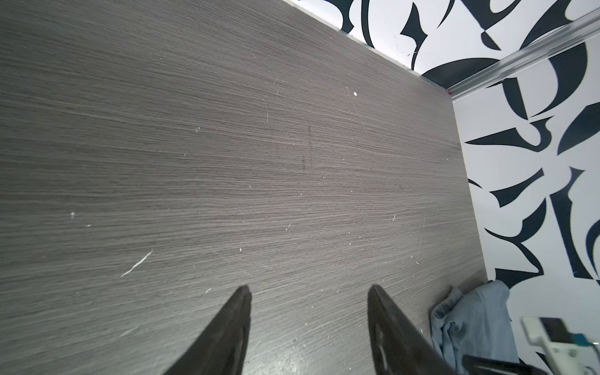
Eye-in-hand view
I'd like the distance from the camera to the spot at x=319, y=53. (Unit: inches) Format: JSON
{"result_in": 13.5}
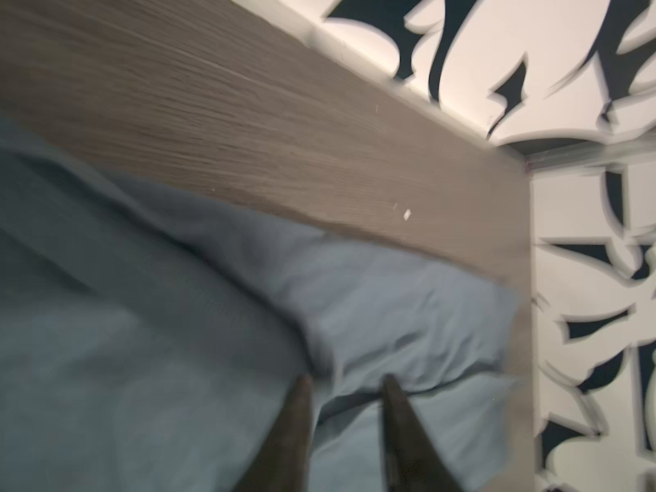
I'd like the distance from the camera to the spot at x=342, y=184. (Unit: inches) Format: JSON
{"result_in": 8.7}
